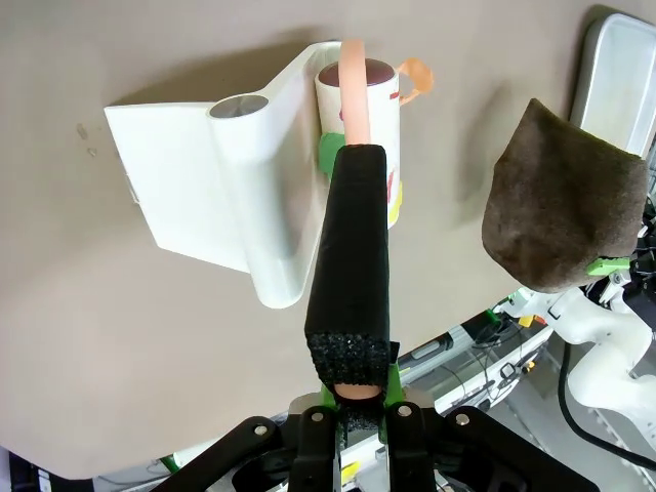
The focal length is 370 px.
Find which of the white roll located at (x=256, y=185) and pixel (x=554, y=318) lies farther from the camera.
Pixel (x=554, y=318)

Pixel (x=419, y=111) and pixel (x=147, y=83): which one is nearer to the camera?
Pixel (x=147, y=83)

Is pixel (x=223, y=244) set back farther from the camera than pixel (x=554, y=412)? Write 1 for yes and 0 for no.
0

